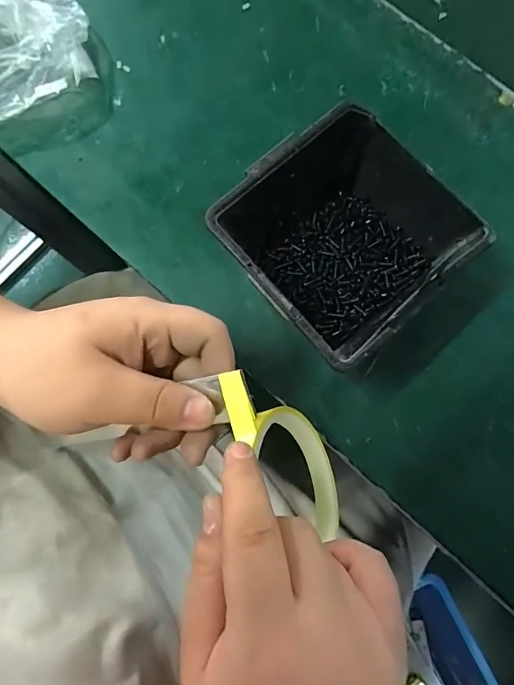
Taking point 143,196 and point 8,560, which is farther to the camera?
point 143,196

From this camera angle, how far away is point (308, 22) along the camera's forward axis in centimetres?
33.0

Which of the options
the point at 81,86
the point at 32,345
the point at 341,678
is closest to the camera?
the point at 341,678

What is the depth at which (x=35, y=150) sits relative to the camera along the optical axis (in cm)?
31.4

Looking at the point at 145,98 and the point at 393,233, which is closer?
the point at 393,233

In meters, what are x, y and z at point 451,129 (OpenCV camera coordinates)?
(0.142, -0.155, 0.306)

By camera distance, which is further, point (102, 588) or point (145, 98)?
point (145, 98)

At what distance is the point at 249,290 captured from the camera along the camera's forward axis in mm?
289

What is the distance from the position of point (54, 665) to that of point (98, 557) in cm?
5.1

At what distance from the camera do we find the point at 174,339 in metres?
0.202

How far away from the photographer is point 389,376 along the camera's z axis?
280 millimetres

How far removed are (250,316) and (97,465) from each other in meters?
0.141

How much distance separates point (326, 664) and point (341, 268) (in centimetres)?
21.3

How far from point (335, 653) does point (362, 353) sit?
12.8cm

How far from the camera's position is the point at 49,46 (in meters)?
0.302

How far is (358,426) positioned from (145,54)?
32.6 centimetres

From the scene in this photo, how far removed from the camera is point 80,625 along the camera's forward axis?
0.198 m

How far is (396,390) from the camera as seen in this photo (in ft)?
0.915

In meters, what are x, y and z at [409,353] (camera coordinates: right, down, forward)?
(0.102, 0.007, 0.282)

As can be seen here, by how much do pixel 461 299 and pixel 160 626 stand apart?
0.884ft

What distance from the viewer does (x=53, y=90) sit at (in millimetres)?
318

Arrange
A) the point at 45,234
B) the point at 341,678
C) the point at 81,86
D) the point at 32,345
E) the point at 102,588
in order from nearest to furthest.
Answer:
the point at 341,678 < the point at 32,345 < the point at 102,588 < the point at 81,86 < the point at 45,234

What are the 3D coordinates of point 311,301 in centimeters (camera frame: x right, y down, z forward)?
(3.6, -2.7, 27.9)
